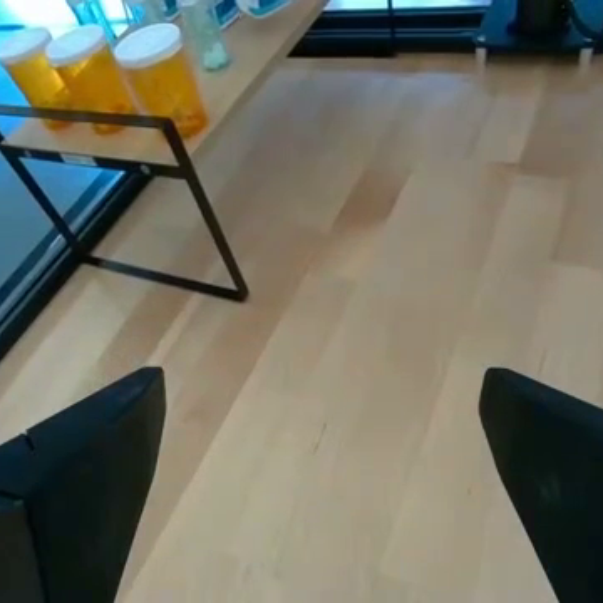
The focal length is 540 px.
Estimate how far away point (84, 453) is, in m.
0.074
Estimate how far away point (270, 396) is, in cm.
41.3
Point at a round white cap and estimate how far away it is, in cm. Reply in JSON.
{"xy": [74, 47], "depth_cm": 37.5}
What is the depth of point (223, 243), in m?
0.430
